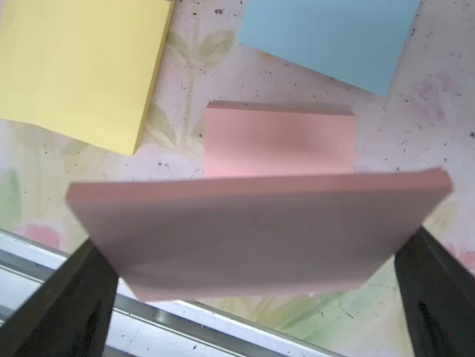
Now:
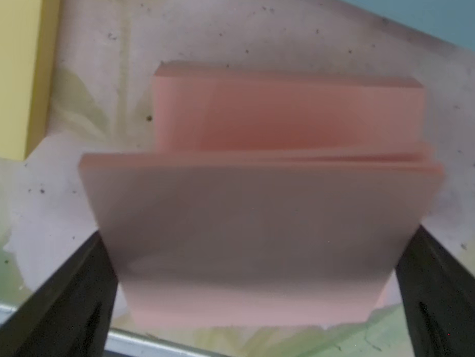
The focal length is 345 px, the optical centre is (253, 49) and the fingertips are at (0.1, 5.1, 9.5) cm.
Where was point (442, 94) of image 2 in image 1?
[370, 121]
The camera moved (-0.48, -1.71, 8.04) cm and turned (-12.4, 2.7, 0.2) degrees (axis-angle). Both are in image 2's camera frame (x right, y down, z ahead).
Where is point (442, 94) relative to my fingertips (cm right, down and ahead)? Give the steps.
Match in image 1: (370, 121)
Lens distortion: small
Corrected for the turn = (370, 121) rotated by (12.4, -2.7, -0.2) degrees = (350, 44)
Disparity in x = 350 - 442 = -92 px
Pixels from centre = 350 - 253 = 97 px
Depth = (focal length × move right - pixels from centre × move ahead) / disparity = (345 × (-0.48) - 97 × 8.04) / (-92) = (-165.6 - 779.88) / (-92) = -945.48 / (-92) = 10.3 cm
Right of the camera = (x - centre x) × depth / focal length = (442 - 253) × 10.3 / 345 = 5.6 cm
Down from the camera = (y - centre y) × depth / focal length = (94 - 49) × 10.3 / 345 = 1.3 cm
Offset = (right, down, depth) - fingertips = (5.6, 1.3, 10.3) - (0.1, 5.1, 9.5) = (5.5, -3.8, 0.8) cm
Between the fingers? no
